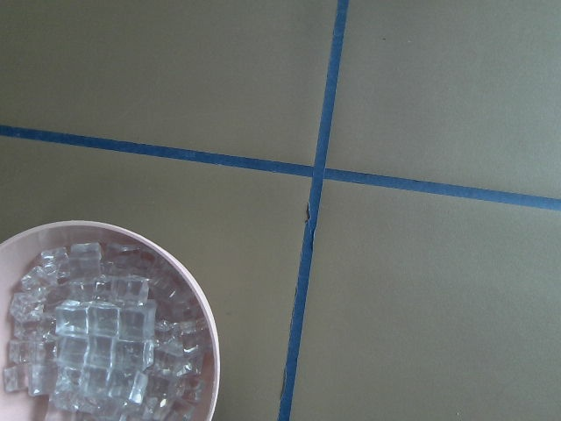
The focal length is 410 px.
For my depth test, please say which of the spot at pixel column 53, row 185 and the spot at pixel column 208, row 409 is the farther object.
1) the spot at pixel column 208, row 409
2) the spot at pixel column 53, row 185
2)

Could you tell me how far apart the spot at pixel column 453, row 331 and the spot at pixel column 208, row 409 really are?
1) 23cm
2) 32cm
1)

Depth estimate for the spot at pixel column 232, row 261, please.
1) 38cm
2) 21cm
1)

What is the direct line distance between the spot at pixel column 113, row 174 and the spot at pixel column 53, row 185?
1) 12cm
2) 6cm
2)

